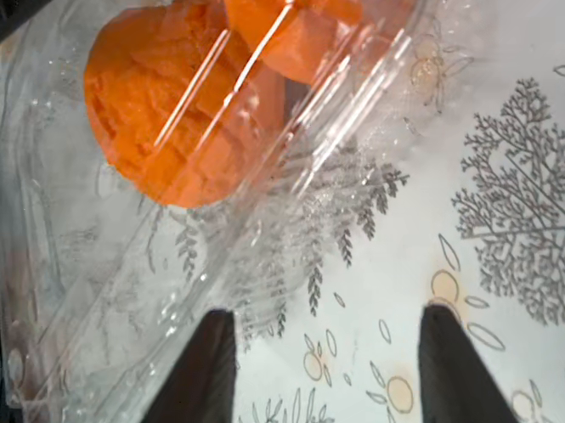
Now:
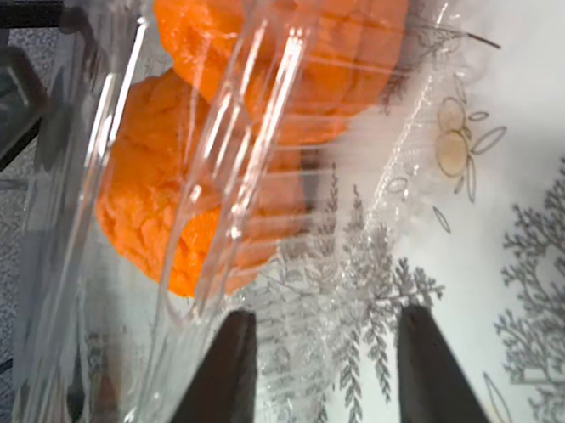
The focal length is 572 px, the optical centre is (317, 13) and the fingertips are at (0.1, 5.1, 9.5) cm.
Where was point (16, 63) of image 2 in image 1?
out of view
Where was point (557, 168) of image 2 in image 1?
[513, 88]
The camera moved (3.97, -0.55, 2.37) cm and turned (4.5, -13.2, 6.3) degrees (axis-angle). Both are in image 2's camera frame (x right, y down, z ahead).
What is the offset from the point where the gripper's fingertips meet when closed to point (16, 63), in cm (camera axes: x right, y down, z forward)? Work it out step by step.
Same point in image 1: out of view, so can't triangulate
Depth: about 12.3 cm
Right of the camera = (x - centre x) * depth / focal length = (16 - 317) * 12.3 / 572 = -6.5 cm
Down from the camera = (y - centre y) * depth / focal length = (63 - 13) * 12.3 / 572 = 1.1 cm
From the fingertips = (right, down, depth) - fingertips = (-6.5, 1.1, 12.3) - (0.1, 5.1, 9.5) = (-6.6, -4.0, 2.8) cm
Between the fingers? no
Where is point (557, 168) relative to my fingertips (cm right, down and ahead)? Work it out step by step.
Same point in image 1: (513, 88)
Lens distortion: small
With the camera's turn undone = (513, 88) rotated by (-4.5, 13.2, -6.3) degrees = (691, 113)
Shift in x = 691 - 557 = 134 px
Pixels from centre = 691 - 317 = 374 px
Depth = (focal length * move right - pixels from centre * move ahead) / shift = (572 * 3.97 - 374 * 2.37) / 134 = (2270.84 - 886.38) / 134 = 1384.46 / 134 = 10.3 cm
Right of the camera: about 4.3 cm
Down from the camera: about 2.6 cm
From the fingertips = (right, down, depth) - fingertips = (4.3, 2.6, 10.3) - (0.1, 5.1, 9.5) = (4.2, -2.5, 0.8) cm
Between the fingers? no
